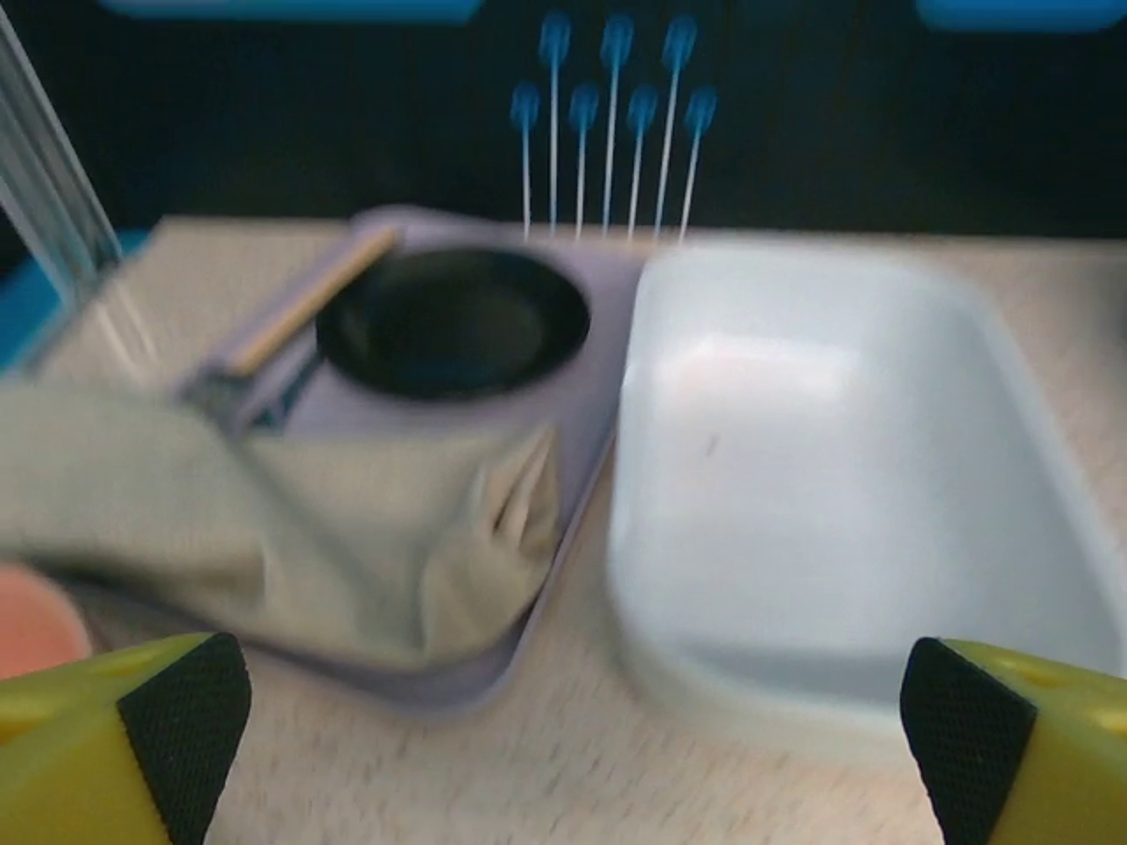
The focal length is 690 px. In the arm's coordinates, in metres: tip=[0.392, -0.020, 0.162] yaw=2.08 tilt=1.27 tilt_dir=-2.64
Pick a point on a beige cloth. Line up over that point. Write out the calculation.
Beige cloth: at (300, 530)
Where the gripper would land: below the picture
Error right in the picture ≈ -0.098 m
Error up in the picture ≈ 0.111 m
Picture right, in the arm's axes = (cos(yaw), sin(yaw)) = (cos(2.08), sin(2.08)) = (-0.487, 0.873)
Picture up, in the arm's axes = (-sin(yaw), cos(yaw)) = (-0.873, -0.487)
Move = error right × picture right + error up × picture up = -0.098 × (-0.487, 0.873) + 0.111 × (-0.873, -0.487) = (-0.049, -0.140) m
Goal = tip + move = (0.392, -0.020) + (-0.049, -0.140) = (0.343, -0.160) m
Distance to move = √((-0.049)² + (-0.140)²) = 0.148 m
Lined up already (within 0.02 m)? 0.148 ≥ 0.02, so no
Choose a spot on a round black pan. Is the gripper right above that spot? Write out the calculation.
Round black pan: at (453, 323)
Where the gripper would land: below the picture
Error right in the picture ≈ -0.063 m
Error up in the picture ≈ 0.272 m
Picture right, in the arm's axes = (cos(yaw), sin(yaw)) = (cos(2.08), sin(2.08)) = (-0.487, 0.873)
Picture up, in the arm's axes = (-sin(yaw), cos(yaw)) = (-0.873, -0.487)
Move = error right × picture right + error up × picture up = -0.063 × (-0.487, 0.873) + 0.272 × (-0.873, -0.487) = (-0.207, -0.187) m
Goal = tip + move = (0.392, -0.020) + (-0.207, -0.187) = (0.185, -0.207) m
Distance to move = √((-0.207)² + (-0.187)²) = 0.279 m
Lined up (within 0.02 m)? 0.279 ≥ 0.02, so no
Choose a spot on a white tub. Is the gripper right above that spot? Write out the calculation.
White tub: at (846, 476)
Where the gripper would land: below the picture
Error right in the picture ≈ 0.135 m
Error up in the picture ≈ 0.174 m
Picture right, in the arm's axes = (cos(yaw), sin(yaw)) = (cos(2.08), sin(2.08)) = (-0.487, 0.873)
Picture up, in the arm's axes = (-sin(yaw), cos(yaw)) = (-0.873, -0.487)
Move = error right × picture right + error up × picture up = 0.135 × (-0.487, 0.873) + 0.174 × (-0.873, -0.487) = (-0.218, 0.033) m
Goal = tip + move = (0.392, -0.020) + (-0.218, 0.033) = (0.174, 0.013) m
Distance to move = √((-0.218)² + 0.033²) = 0.220 m
Lined up (within 0.02 m)? 0.220 ≥ 0.02, so no
